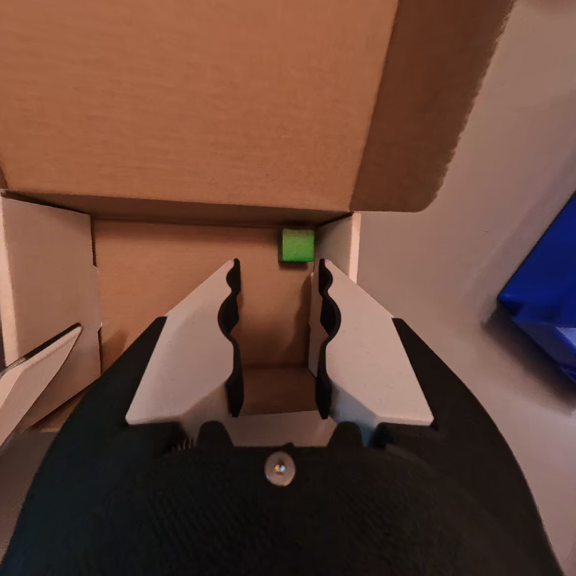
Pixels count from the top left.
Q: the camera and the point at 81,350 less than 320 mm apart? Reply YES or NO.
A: YES
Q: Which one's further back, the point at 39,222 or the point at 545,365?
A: point at 545,365
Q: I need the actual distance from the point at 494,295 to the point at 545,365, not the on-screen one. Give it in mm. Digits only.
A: 88
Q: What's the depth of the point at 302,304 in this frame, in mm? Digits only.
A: 190
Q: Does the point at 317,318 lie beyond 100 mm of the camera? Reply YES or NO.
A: YES
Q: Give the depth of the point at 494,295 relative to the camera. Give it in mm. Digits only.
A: 223
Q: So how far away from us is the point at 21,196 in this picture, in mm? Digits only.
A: 107
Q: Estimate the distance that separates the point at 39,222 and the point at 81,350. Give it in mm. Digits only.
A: 72
